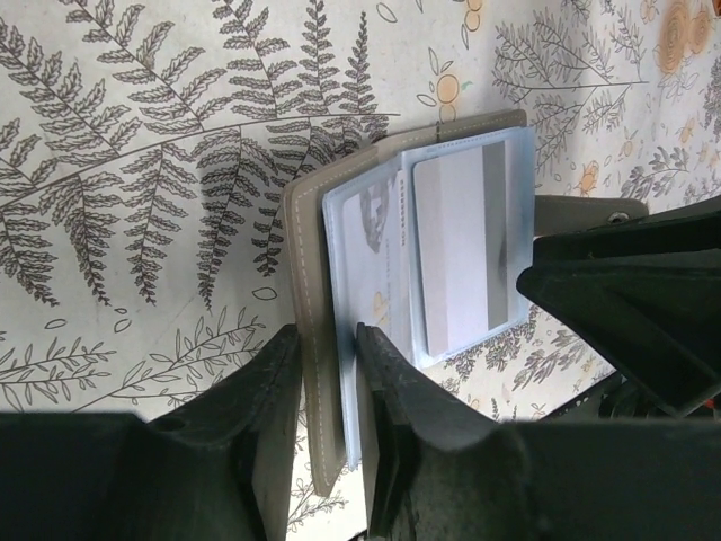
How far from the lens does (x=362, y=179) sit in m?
0.15

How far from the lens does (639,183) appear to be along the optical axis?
0.33 meters

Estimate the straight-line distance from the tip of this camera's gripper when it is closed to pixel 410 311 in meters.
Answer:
0.05

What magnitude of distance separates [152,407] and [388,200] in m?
0.10

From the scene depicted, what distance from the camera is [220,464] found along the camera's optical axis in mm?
44

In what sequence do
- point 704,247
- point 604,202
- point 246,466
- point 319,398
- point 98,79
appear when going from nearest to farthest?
point 246,466, point 98,79, point 319,398, point 704,247, point 604,202

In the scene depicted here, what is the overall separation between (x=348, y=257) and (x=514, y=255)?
0.11 meters

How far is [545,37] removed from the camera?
23.0 cm

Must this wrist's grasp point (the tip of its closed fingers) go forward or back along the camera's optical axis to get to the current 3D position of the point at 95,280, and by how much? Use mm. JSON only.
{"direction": "back", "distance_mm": 22}

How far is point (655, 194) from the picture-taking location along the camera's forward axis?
1.147ft

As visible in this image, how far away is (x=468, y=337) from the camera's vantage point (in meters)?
0.22

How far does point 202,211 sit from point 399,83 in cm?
8.8

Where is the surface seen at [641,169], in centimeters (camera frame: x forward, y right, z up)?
(32.8, 18.6, 6.7)

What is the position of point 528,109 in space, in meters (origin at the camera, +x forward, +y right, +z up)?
(0.233, 0.079, 0.076)

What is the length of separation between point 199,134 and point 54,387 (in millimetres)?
80

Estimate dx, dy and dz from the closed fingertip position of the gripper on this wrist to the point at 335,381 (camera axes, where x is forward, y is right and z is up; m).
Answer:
(0.004, 0.001, -0.015)

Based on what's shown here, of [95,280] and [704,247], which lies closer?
[95,280]

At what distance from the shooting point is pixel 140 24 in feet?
0.40

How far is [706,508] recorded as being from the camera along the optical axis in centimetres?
3.0

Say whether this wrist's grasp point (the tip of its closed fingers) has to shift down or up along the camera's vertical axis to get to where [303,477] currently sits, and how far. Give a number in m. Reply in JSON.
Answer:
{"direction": "down", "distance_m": 0.063}

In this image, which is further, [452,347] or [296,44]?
[452,347]

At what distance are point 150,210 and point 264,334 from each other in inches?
2.25

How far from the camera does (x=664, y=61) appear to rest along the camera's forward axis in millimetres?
312

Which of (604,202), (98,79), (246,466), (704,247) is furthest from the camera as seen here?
(604,202)

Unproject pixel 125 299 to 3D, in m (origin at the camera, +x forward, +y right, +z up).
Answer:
(0.133, -0.066, -0.008)

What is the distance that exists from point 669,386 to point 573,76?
0.16m

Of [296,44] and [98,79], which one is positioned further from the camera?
[296,44]
